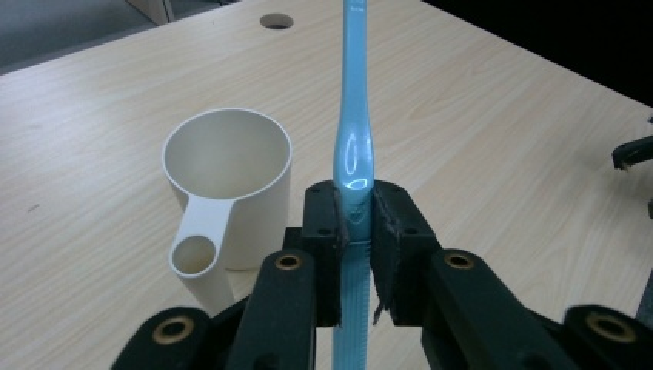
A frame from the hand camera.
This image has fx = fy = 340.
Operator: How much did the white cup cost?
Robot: I can't tell its price from the photo.
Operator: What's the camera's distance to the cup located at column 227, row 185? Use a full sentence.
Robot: The cup located at column 227, row 185 appears at a camera distance of 9.9 inches.
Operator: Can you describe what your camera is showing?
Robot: A black gripper holds a blue toothbrush-like object upright above a light wood-grain table, with a white cup that has a hollow tube-shaped handle standing to the left.
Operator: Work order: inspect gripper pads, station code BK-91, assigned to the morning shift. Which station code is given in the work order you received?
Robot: BK-91
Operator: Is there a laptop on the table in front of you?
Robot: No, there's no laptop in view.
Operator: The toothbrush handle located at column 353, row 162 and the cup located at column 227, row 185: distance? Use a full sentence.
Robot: Taking depth into account, the toothbrush handle located at column 353, row 162 and the cup located at column 227, row 185 are 7.1 inches apart.
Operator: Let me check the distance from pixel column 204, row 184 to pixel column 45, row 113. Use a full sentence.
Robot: The distance of pixel column 204, row 184 from pixel column 45, row 113 is about 8.9 inches.
